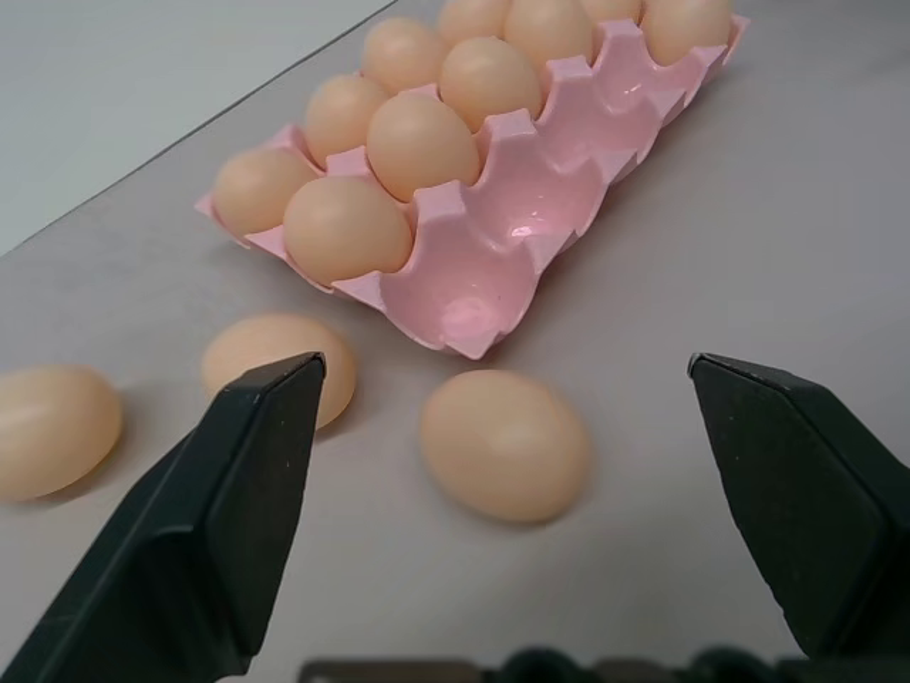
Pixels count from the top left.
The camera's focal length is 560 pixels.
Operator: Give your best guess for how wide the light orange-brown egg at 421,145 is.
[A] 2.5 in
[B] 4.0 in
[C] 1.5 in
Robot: [C]
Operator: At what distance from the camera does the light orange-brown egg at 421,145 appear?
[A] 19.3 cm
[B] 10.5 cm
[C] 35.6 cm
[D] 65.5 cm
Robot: [A]
